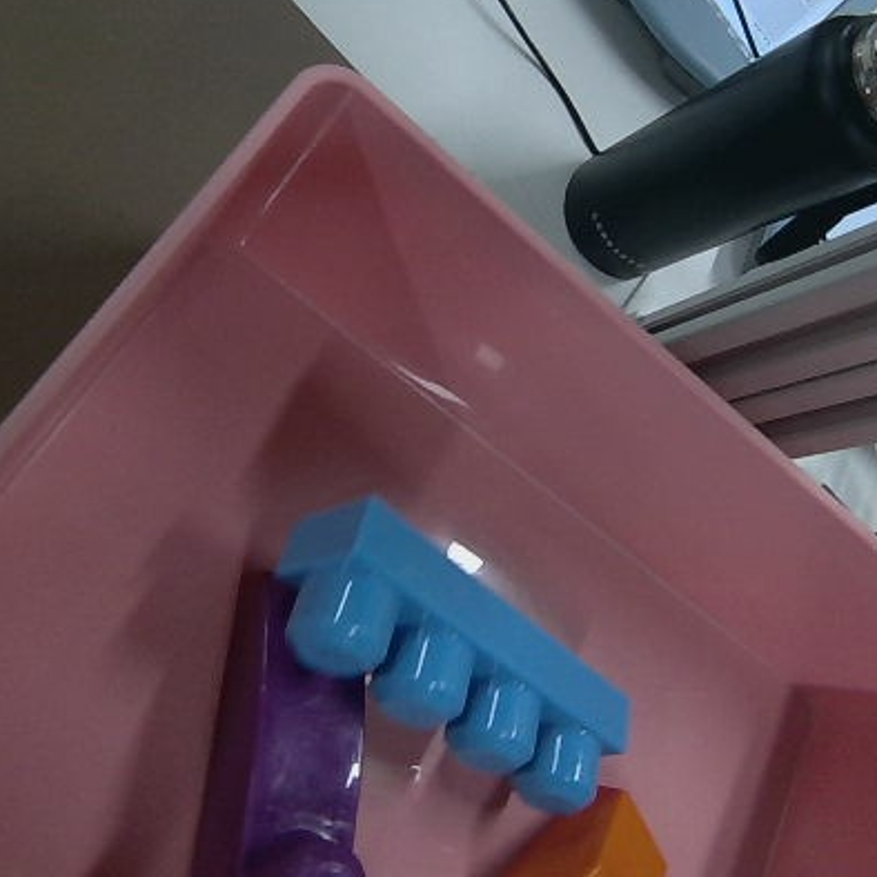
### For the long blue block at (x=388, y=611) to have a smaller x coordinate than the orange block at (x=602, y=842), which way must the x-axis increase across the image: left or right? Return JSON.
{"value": "right"}

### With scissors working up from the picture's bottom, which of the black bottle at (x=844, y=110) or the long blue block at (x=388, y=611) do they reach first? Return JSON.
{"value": "the long blue block"}

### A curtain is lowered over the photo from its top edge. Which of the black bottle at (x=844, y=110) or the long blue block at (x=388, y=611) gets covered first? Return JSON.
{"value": "the black bottle"}

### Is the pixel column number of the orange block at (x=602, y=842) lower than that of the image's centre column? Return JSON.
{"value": "no"}

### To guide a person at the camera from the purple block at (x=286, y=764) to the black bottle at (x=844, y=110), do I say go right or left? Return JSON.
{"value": "right"}

